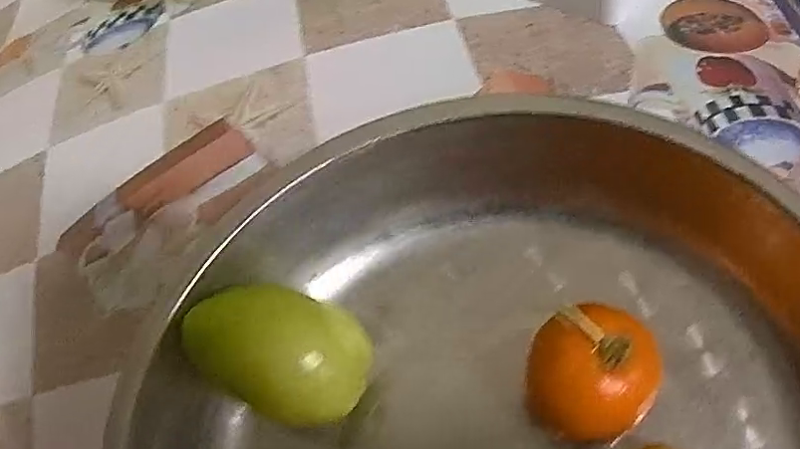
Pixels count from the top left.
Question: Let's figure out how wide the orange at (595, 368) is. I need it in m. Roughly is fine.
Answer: about 0.04 metres

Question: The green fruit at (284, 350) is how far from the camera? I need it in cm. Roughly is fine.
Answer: about 16 centimetres

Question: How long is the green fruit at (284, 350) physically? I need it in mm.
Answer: about 56 millimetres

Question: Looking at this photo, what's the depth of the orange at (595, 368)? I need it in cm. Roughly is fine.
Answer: about 15 centimetres

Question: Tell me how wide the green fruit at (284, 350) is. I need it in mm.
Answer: about 34 millimetres

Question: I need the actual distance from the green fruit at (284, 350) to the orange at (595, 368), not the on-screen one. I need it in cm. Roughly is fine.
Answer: about 8 centimetres

